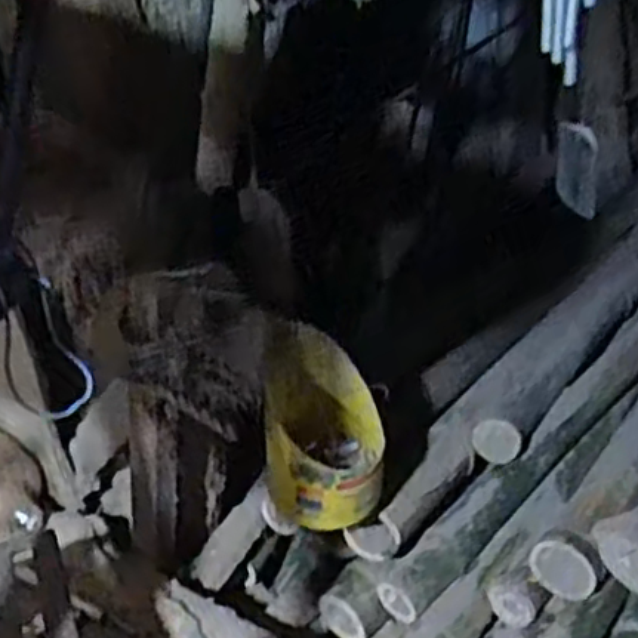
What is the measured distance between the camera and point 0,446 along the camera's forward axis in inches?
35.75

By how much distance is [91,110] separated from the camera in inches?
29.87

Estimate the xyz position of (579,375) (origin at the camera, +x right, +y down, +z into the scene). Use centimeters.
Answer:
(28.9, 6.3, 97.9)

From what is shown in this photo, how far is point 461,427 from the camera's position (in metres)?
0.89

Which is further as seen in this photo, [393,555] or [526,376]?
[526,376]

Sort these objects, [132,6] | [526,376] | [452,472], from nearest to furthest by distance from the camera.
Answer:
1. [132,6]
2. [452,472]
3. [526,376]

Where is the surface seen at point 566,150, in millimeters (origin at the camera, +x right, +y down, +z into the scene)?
(192, -130, 702)

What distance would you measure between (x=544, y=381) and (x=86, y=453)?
18.44 inches

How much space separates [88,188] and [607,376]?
1.921ft

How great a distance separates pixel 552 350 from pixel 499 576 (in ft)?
0.95

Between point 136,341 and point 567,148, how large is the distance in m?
0.36

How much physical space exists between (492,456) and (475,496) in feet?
0.14

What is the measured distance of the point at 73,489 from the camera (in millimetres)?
911

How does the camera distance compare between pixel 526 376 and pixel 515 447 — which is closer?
pixel 515 447

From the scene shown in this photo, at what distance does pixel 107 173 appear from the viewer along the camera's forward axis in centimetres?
77.9

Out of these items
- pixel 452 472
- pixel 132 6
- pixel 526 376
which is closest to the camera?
pixel 132 6

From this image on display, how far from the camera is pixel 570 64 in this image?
0.64m

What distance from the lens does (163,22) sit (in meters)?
0.79

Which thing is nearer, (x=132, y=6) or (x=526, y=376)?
(x=132, y=6)

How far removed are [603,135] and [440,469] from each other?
1.63m

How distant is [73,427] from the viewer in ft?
2.89

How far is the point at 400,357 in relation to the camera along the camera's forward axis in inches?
50.48

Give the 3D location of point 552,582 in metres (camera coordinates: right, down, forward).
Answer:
(0.214, 0.241, 0.795)
